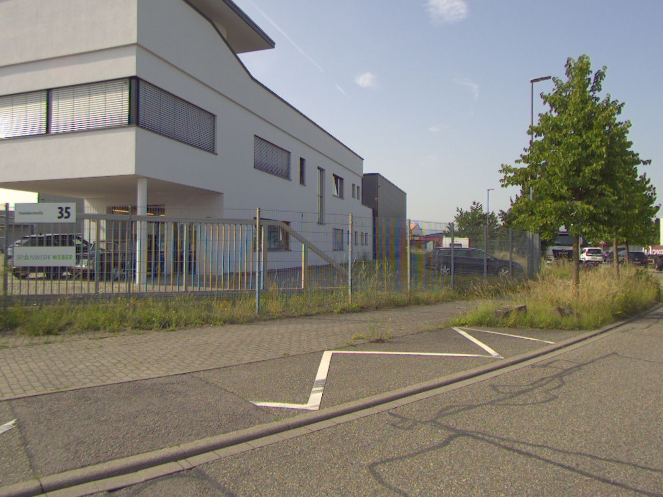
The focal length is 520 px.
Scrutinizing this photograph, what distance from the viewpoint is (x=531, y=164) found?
1292 cm

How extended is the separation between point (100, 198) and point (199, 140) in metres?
6.74

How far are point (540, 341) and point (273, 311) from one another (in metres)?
4.64

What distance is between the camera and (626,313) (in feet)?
40.8

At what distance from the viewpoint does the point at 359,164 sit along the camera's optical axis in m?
47.1

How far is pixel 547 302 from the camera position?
10.9 meters

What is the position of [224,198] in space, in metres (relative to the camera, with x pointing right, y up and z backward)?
(-4.64, 2.07, -21.82)

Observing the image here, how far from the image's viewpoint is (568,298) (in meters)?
12.2

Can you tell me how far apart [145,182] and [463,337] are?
14091 mm

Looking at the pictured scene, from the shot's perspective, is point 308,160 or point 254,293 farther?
point 308,160

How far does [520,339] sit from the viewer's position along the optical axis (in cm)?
858

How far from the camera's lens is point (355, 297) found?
11.9 metres

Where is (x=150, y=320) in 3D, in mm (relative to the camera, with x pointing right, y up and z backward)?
(-3103, -1190, -8550)

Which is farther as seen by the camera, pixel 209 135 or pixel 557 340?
pixel 209 135

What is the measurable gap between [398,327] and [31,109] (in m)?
15.3

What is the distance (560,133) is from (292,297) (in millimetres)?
7927

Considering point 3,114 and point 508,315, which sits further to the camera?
point 3,114

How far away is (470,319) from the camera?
10.3m

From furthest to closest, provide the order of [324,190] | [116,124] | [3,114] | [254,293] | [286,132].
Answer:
1. [324,190]
2. [286,132]
3. [3,114]
4. [116,124]
5. [254,293]

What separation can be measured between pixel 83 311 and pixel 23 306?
171 cm

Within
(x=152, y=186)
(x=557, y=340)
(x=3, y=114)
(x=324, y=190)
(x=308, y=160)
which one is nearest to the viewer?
(x=557, y=340)

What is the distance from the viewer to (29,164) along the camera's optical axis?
16.8 m

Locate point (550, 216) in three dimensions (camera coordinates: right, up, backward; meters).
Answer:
(4.89, 0.70, -12.34)
